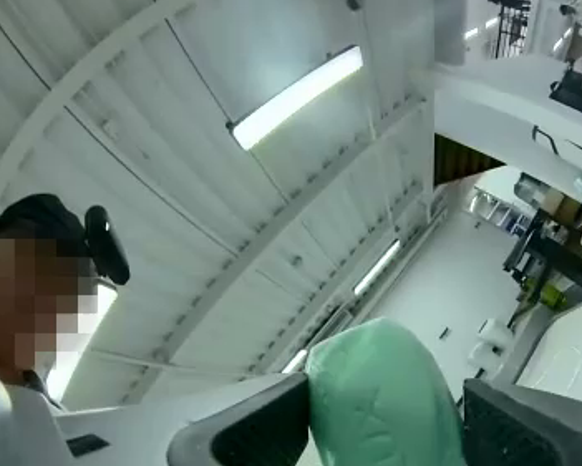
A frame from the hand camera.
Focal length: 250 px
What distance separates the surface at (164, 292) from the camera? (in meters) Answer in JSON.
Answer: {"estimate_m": 2.23}
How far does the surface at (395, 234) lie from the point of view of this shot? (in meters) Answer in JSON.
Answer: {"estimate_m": 3.93}
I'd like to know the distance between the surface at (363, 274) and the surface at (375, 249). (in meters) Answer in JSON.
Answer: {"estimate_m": 0.49}
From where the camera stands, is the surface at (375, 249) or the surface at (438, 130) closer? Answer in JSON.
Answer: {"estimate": "surface at (438, 130)"}
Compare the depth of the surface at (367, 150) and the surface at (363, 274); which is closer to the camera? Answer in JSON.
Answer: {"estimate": "surface at (367, 150)"}
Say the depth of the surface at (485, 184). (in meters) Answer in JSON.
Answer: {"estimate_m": 3.88}
